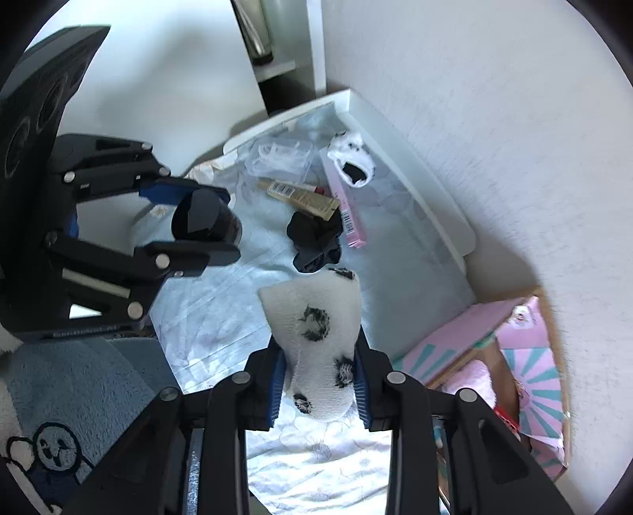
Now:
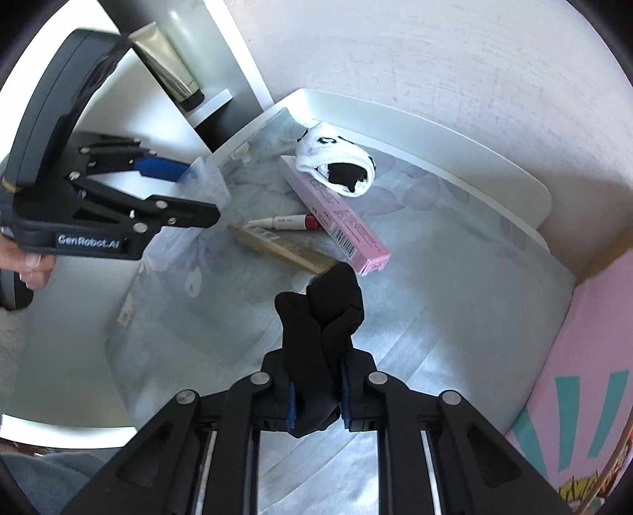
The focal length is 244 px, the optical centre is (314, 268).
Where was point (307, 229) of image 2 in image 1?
[316, 192]
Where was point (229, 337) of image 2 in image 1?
[244, 245]
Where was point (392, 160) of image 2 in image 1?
[387, 172]
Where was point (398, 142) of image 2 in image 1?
[398, 161]
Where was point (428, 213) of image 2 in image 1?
[393, 215]
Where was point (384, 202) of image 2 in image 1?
[369, 198]
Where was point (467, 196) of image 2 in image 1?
[425, 216]
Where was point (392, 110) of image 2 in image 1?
[402, 141]
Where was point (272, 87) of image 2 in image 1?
[330, 76]
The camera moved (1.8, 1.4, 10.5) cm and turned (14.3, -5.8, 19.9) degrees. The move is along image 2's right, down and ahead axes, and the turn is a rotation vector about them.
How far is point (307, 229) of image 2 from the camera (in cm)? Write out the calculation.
In image 1: (316, 192)
Lens distortion: small
Without the rotation = (316, 192) rotated by (-14.3, 5.8, -19.9) degrees = (325, 254)
Parallax in y = 254 - 229 = 25 px
Pixels from centre = 254 - 268 = -14 px
Depth = (focal length * move down - pixels from centre * move ahead) / parallax = (244 * 1.4 - (-14) * 10.5) / 25 = (341.6 - (-147)) / 25 = 488.6 / 25 = 19.5 cm
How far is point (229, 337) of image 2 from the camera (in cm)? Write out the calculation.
In image 1: (244, 245)
Lens distortion: too large to triangulate
Depth by eye ≈ 17.2 cm
